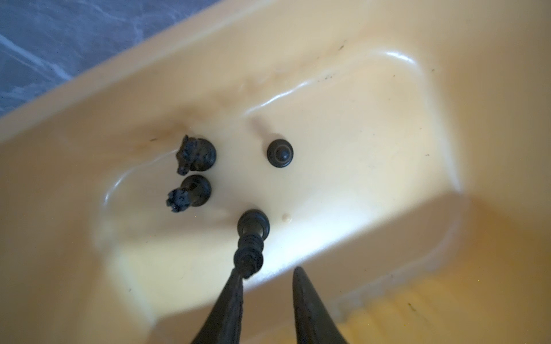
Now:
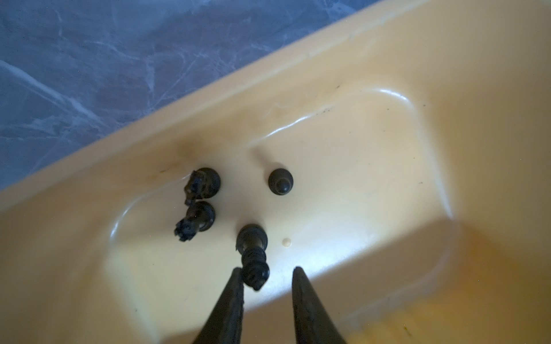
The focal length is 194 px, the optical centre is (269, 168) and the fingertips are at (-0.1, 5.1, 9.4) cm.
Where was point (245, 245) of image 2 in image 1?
[244, 229]
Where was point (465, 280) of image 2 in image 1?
[472, 254]
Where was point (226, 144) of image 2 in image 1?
[221, 111]
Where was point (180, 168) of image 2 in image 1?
[172, 138]
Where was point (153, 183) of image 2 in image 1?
[144, 155]
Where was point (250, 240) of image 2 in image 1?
[250, 225]
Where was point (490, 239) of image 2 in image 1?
[500, 211]
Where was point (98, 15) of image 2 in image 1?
out of view
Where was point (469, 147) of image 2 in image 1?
[481, 112]
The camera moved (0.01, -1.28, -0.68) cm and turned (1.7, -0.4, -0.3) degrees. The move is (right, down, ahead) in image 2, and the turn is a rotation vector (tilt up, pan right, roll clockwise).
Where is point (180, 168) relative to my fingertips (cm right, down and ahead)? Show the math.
Match in image 1: (172, 138)
Lens distortion: small, but non-square pixels can throw off triangulation
Depth ~ 11.8 cm
Right of the camera = (x - centre x) * depth / focal length = (180 - 269) * 11.8 / 194 = -5.4 cm
Down from the camera = (y - centre y) * depth / focal length = (168 - 168) * 11.8 / 194 = 0.0 cm
Offset = (right, down, depth) - fingertips = (-5.4, 0.0, 11.8) - (-0.1, 5.1, 9.4) = (-5.3, -5.1, 2.4) cm
Between the fingers? no
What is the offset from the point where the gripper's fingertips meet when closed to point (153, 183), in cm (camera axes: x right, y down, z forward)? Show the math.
Match in image 1: (144, 155)
Lens distortion: small
With the camera's turn undone = (144, 155) rotated by (-1.7, 0.4, 0.3) degrees = (146, 160)
Parallax in y = 160 - 183 = -23 px
Pixels from centre = 160 - 168 = -8 px
Depth = (focal length * move down - pixels from centre * move ahead) / parallax = (194 * (-1.28) - (-8) * (-0.68)) / (-23) = (-248.32 - 5.44) / (-23) = -253.76 / (-23) = 11.0 cm
Right of the camera = (x - centre x) * depth / focal length = (153 - 269) * 11.0 / 194 = -6.6 cm
Down from the camera = (y - centre y) * depth / focal length = (183 - 168) * 11.0 / 194 = 0.9 cm
Offset = (right, down, depth) - fingertips = (-6.6, 0.9, 11.0) - (-0.1, 5.1, 9.4) = (-6.5, -4.2, 1.6) cm
Between the fingers? no
